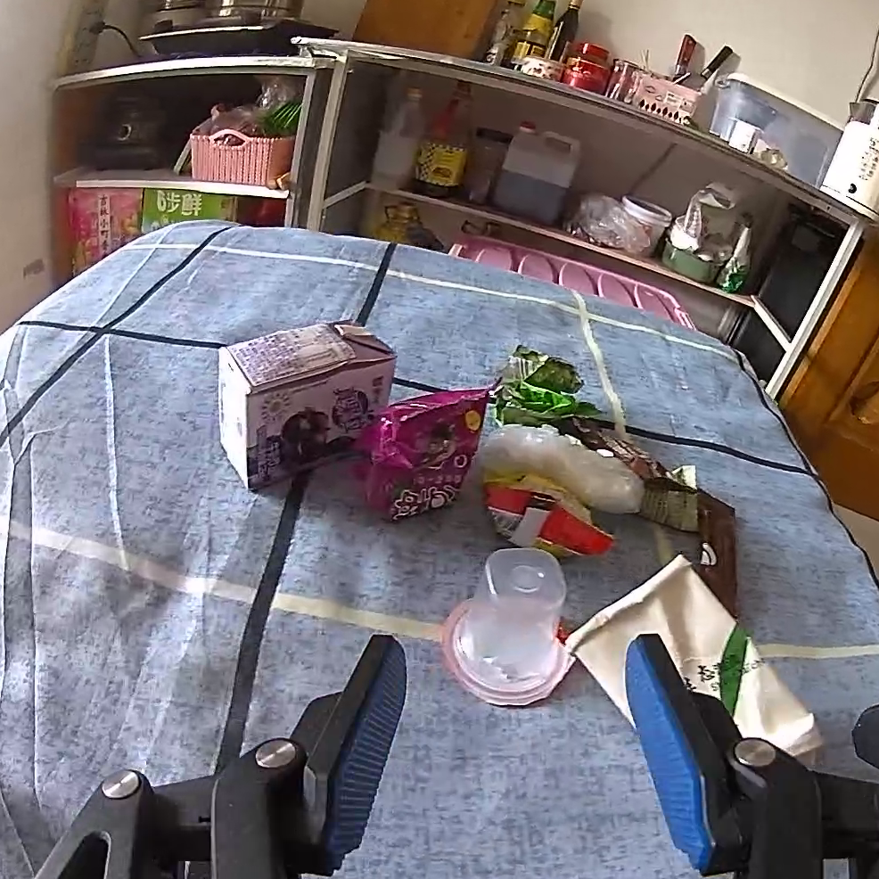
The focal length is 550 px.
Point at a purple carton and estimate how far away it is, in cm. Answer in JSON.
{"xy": [304, 403], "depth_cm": 20.7}
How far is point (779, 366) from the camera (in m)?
1.039
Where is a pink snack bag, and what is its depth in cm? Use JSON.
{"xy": [429, 452], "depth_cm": 19.9}
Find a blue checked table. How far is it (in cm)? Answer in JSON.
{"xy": [81, 559], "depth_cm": 15.9}
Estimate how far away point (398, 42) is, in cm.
91.4
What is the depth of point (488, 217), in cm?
112.2
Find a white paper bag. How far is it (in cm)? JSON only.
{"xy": [696, 657], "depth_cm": 16.3}
